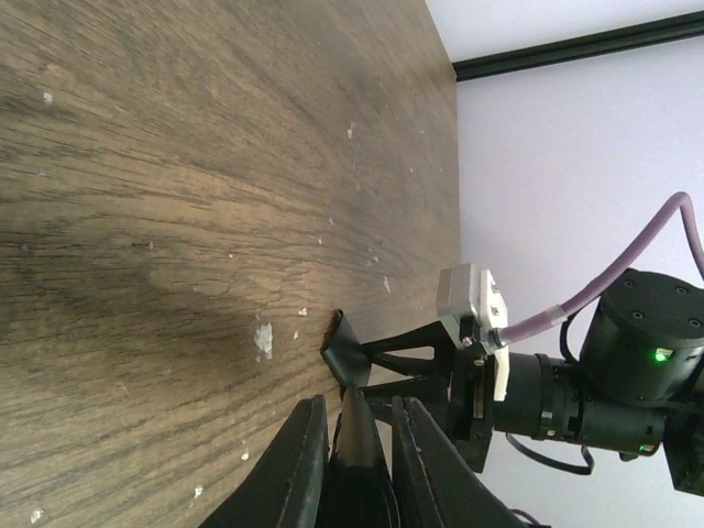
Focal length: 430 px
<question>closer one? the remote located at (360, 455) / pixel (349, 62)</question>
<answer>The remote located at (360, 455).</answer>
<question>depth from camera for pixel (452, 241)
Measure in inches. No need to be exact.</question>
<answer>About 29 in.</answer>
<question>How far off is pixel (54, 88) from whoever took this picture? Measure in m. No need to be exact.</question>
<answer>About 0.13 m.</answer>
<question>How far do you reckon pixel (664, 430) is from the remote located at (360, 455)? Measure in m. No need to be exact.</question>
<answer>About 0.29 m.</answer>
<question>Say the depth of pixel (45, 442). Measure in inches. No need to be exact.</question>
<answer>About 5 in.</answer>
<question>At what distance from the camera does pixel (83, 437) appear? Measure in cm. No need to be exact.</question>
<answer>About 14 cm.</answer>
